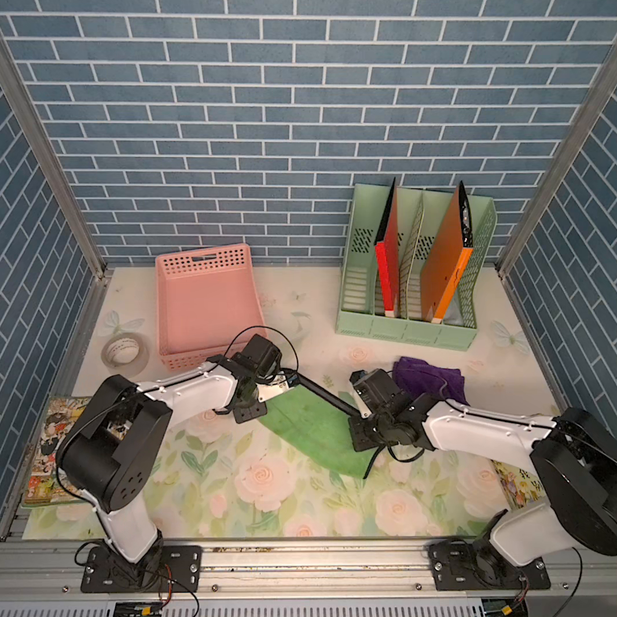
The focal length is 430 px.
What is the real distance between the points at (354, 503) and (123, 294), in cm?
78.8
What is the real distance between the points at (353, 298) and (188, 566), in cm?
72.5
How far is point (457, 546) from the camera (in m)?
0.77
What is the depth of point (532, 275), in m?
1.15
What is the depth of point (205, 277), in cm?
119.9
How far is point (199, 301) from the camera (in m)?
1.14
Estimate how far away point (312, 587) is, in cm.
74.2
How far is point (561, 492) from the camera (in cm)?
45.7
